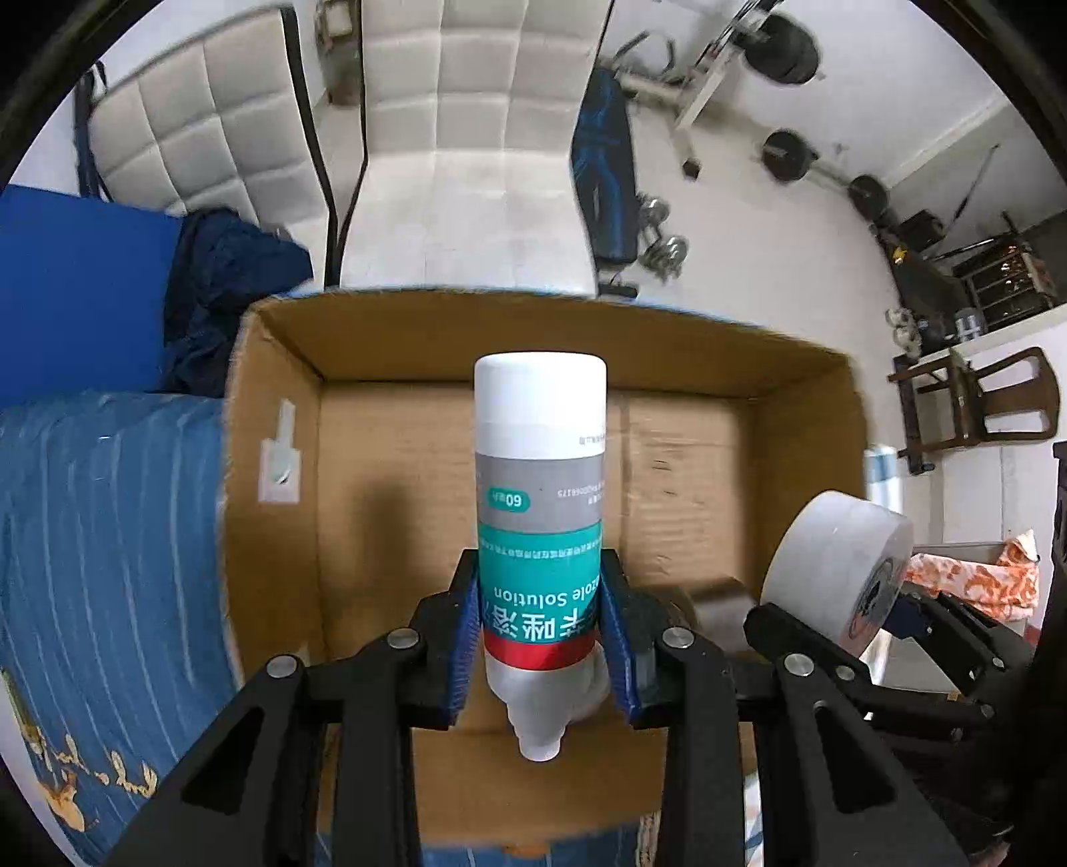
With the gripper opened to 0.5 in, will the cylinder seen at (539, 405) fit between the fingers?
no
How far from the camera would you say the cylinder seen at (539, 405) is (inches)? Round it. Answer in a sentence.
Looking through the camera, the cylinder seen at (539, 405) is about 4 in away.
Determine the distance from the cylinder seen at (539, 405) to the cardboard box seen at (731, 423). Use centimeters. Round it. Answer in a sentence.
The actual distance between the cylinder seen at (539, 405) and the cardboard box seen at (731, 423) is close to 25 cm.
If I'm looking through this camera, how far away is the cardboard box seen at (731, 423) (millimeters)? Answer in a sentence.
The camera is separated from the cardboard box seen at (731, 423) by 287 mm.
